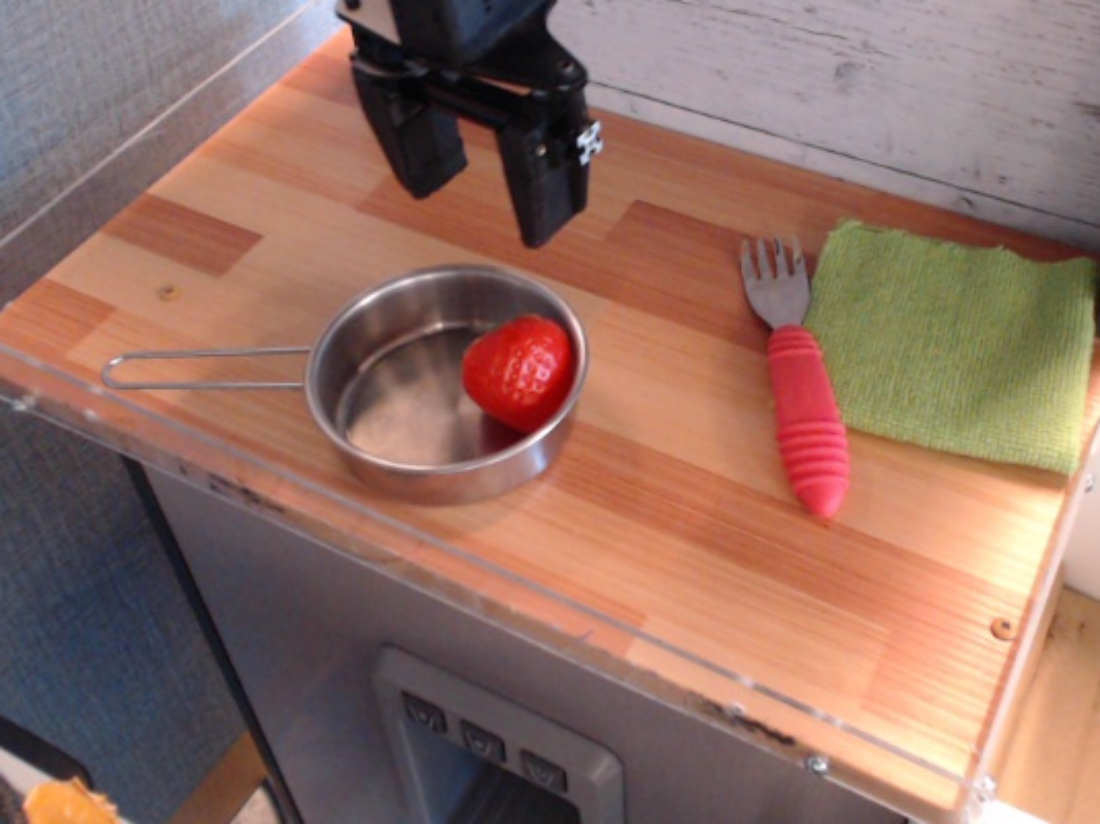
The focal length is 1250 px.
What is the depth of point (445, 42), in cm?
37.3
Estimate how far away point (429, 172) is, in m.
0.442
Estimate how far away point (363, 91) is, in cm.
41.4
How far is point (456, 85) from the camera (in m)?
0.401
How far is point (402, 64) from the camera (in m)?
0.414
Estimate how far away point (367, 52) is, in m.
0.414
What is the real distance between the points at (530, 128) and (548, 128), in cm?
0.7
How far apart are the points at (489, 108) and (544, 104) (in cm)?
2.6
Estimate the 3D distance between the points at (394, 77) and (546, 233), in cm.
7.3
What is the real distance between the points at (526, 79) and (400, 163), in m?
0.083
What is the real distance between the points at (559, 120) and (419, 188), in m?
0.081
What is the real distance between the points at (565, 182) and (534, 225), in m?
0.019
